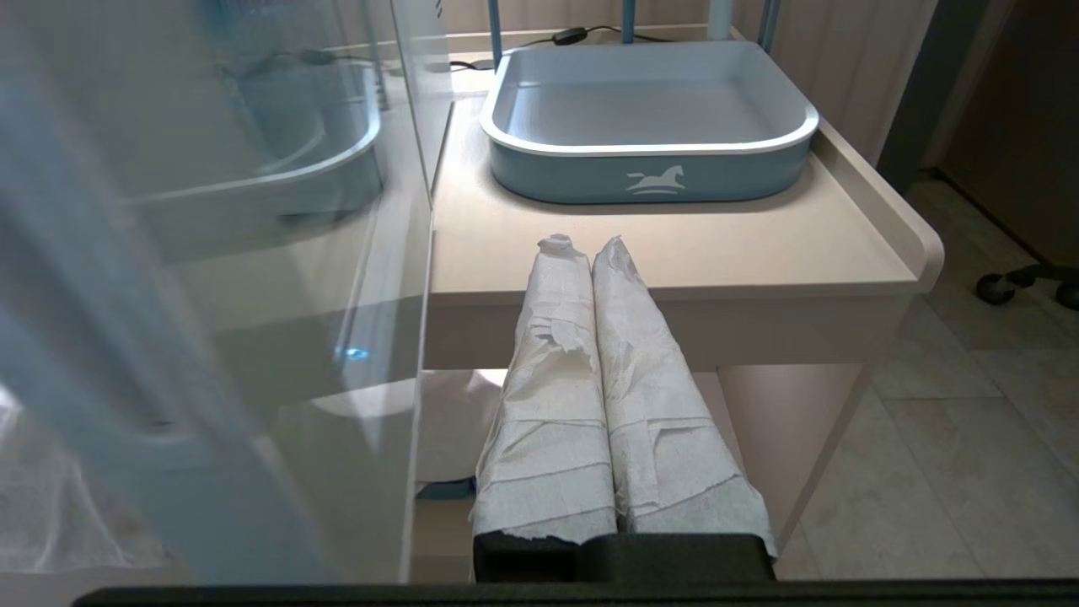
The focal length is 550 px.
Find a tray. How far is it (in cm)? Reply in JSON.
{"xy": [630, 123], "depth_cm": 69.8}
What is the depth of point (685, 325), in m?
0.47
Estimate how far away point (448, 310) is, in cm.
46.3
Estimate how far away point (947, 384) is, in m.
1.44
